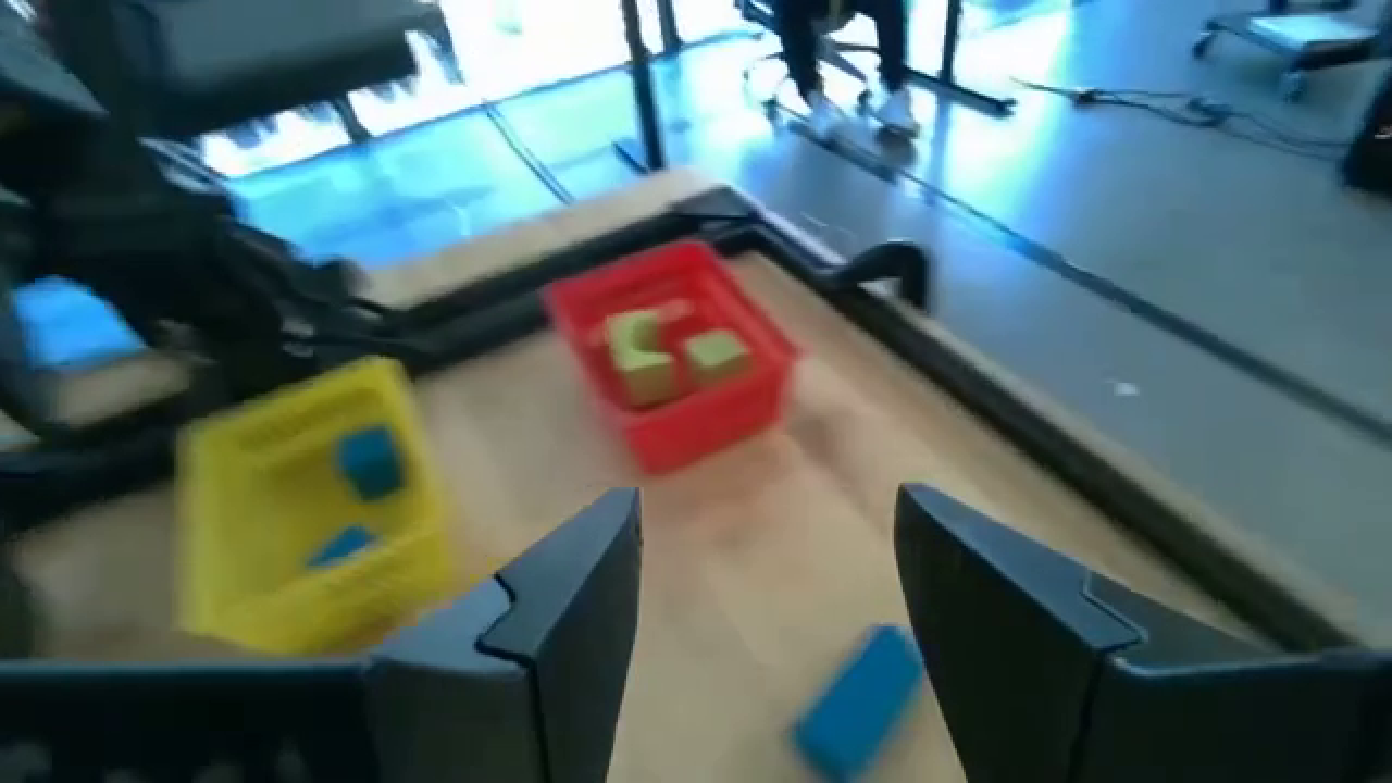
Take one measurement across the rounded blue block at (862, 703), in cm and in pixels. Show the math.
Real size ~ 3.0 cm
Opposite edges: (832, 679), (895, 729)
Size in the image = sqrt((895 - 832)**2 + (729 - 679)**2) = 80 px
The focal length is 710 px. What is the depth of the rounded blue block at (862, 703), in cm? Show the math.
Depth = focal length * real size / size in the image = 710 * 3.0 / 80 = 26.6 cm
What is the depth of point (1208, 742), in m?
0.048
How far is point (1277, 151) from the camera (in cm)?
237.6
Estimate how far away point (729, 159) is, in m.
2.830
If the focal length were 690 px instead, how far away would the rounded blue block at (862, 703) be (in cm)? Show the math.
Depth = focal length * real size / size in the image = 690 * 3.0 / 80 = 25.9 cm
